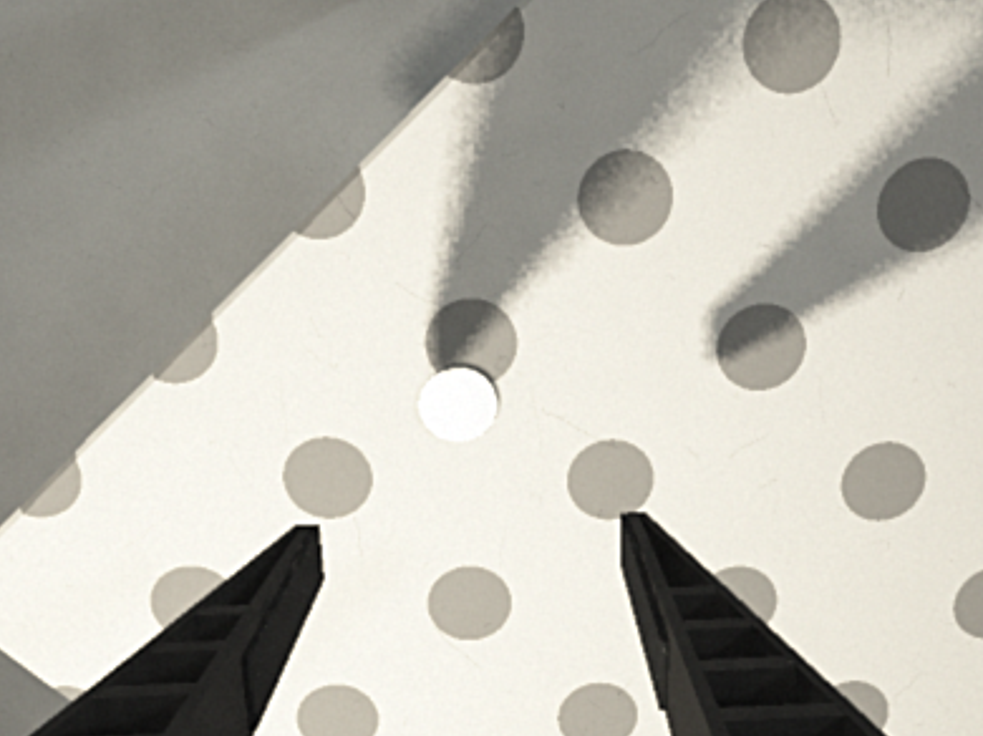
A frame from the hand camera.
Prompt: how much do i slide the jaws over and up or down so they're lined up on the coin
Measure in cm.
Response: left by 0.7 cm, up by 1.1 cm

Prompt: For the fingers to point straight at the point at <195, 553>, how much horizontal and vertical travel is needed?
A. left by 8.1 cm, up by 3.2 cm
B. left by 8.1 cm, down by 3.2 cm
C. right by 8.1 cm, down by 3.2 cm
D. right by 8.1 cm, up by 3.2 cm
Response: B

Prompt: Does the TCP fall short of the coin after 11 cm along its heading?
A. Yes
B. No
Response: B

Prompt: Depth to the point at <195, 553>, please.
A. 19.9 cm
B. 33.0 cm
C. 12.0 cm
Response: A

